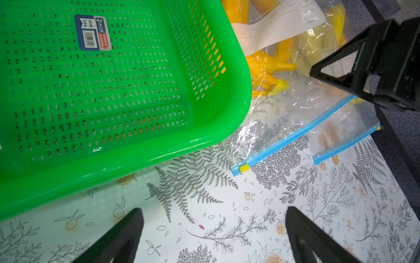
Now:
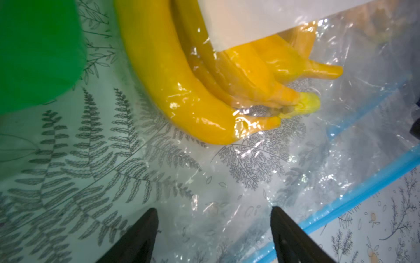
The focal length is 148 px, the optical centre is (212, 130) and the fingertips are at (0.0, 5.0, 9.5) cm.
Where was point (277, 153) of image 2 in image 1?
[282, 170]
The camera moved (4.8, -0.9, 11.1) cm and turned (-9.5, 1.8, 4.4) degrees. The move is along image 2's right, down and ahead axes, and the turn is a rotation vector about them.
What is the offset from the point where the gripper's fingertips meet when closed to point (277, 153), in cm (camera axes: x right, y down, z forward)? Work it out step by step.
Match in image 1: (282, 170)
Lens distortion: small, but non-square pixels can throw off triangulation
Depth by eye ~ 14.5 cm
Right of the camera = (x - centre x) * depth / focal length = (277 - 212) * 14.5 / 148 = 6.4 cm
Down from the camera = (y - centre y) * depth / focal length = (153 - 130) * 14.5 / 148 = 2.3 cm
Offset = (right, down, depth) - fingertips = (6.4, 2.3, 14.5) - (0.0, 5.0, 9.5) = (6.4, -2.7, 5.0) cm
Between the fingers? no
